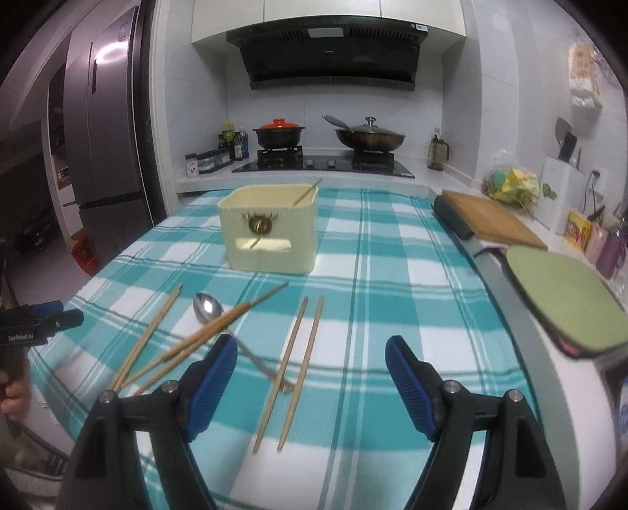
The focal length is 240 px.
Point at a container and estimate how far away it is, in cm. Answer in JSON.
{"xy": [269, 236], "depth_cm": 37.6}
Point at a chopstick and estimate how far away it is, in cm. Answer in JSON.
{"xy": [319, 307], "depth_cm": 34.5}
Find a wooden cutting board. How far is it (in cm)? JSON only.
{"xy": [491, 222], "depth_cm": 42.6}
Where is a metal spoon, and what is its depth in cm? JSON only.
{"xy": [208, 308], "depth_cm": 31.5}
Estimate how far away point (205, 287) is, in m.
0.39
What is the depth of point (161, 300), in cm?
35.7
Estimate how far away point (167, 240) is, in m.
0.54
